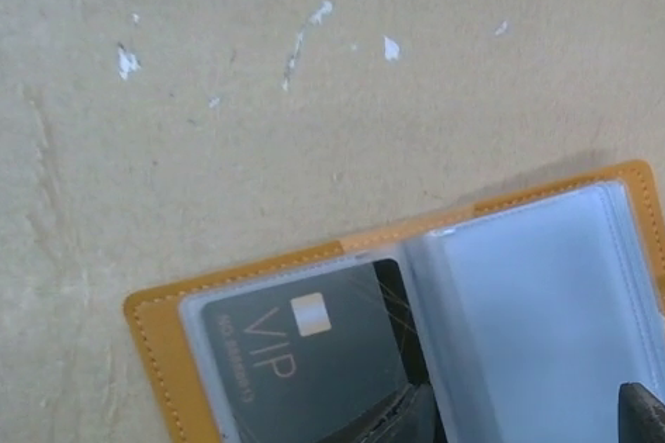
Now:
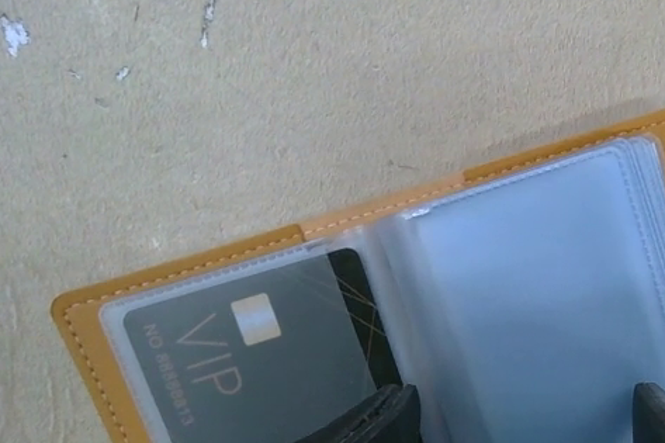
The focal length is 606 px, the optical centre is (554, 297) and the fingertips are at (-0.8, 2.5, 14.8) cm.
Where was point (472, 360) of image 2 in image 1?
[485, 358]
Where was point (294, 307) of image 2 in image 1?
[343, 305]
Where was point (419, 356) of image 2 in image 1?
[441, 353]
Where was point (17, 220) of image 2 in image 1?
[103, 213]
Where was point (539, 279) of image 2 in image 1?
[540, 291]
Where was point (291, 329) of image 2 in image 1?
[339, 324]
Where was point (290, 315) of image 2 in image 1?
[339, 312]
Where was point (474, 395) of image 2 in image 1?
[485, 387]
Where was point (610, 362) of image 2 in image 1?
[595, 359]
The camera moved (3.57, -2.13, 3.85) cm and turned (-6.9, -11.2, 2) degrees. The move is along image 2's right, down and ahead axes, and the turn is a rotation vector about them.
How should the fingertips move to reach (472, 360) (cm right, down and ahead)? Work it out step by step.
Same point in image 1: (485, 358)
Lens distortion: small
Corrected for the turn = (485, 358) rotated by (6.9, 11.2, -2) degrees = (605, 285)
Shift in x = 605 - 472 = 133 px
Pixels from centre = 605 - 554 = 51 px
Depth = (focal length * move right - pixels from centre * move ahead) / shift = (606 * 3.57 - 51 * 3.85) / 133 = (2163.42 - 196.35) / 133 = 1967.07 / 133 = 14.8 cm
Right of the camera = (x - centre x) * depth / focal length = (472 - 554) * 14.8 / 606 = -2.0 cm
Down from the camera = (y - centre y) * depth / focal length = (360 - 297) * 14.8 / 606 = 1.5 cm
From the fingertips = (right, down, depth) - fingertips = (-2.0, 1.5, 14.8) - (-0.8, 2.5, 14.8) = (-1.2, -1.0, 0.0) cm
If I closed now, would that point be between the fingertips? maybe
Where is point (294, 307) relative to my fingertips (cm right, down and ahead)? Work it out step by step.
Same point in image 1: (343, 305)
Lens distortion: small
Corrected for the turn = (343, 305) rotated by (6.9, 11.2, -2) degrees = (467, 238)
Shift in x = 467 - 294 = 173 px
Pixels from centre = 467 - 554 = -87 px
Depth = (focal length * move right - pixels from centre * move ahead) / shift = (606 * 3.57 - (-87) * 3.85) / 173 = (2163.42 - (-334.95)) / 173 = 2498.37 / 173 = 14.4 cm
Right of the camera = (x - centre x) * depth / focal length = (294 - 554) * 14.4 / 606 = -6.2 cm
Down from the camera = (y - centre y) * depth / focal length = (307 - 297) * 14.4 / 606 = 0.2 cm
From the fingertips = (right, down, depth) - fingertips = (-6.2, 0.2, 14.4) - (-0.8, 2.5, 14.8) = (-5.4, -2.3, -0.4) cm
If I closed now, would that point be between the fingertips? no
